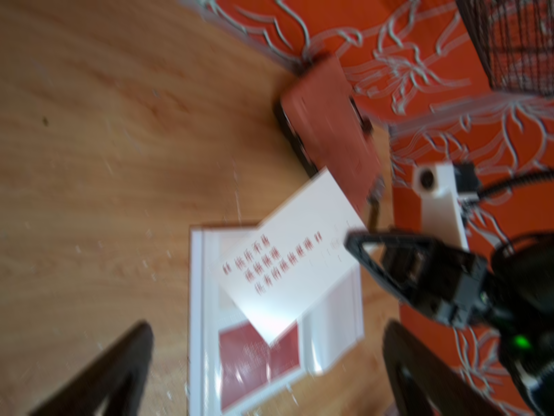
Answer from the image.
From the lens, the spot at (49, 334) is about 20.3 cm away.
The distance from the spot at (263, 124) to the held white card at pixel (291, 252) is 24.2 cm.
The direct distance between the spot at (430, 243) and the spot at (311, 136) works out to 23.8 cm.
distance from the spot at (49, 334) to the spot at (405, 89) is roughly 76.3 cm
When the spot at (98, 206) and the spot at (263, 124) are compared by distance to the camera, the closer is the spot at (98, 206).
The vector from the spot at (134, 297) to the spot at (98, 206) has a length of 9.9 cm.
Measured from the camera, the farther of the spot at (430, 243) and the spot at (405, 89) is the spot at (405, 89).
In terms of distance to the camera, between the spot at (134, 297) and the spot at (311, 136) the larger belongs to the spot at (311, 136).
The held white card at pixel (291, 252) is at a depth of 23.0 cm.
